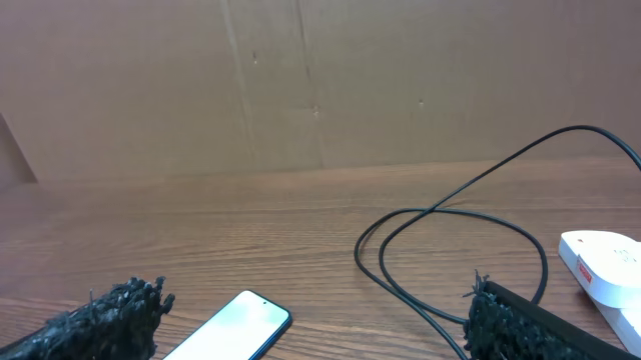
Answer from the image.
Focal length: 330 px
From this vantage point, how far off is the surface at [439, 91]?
I'd estimate 52.8 centimeters.
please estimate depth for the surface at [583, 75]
The camera is 46.4 centimeters from the surface at [583, 75].
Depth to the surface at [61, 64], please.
68.9 centimeters, roughly.
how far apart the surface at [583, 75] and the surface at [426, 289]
Best guess: 40.1 centimeters.
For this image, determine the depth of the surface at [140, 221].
Approximately 56.5 centimeters.
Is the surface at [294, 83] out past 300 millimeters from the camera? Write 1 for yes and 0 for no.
1
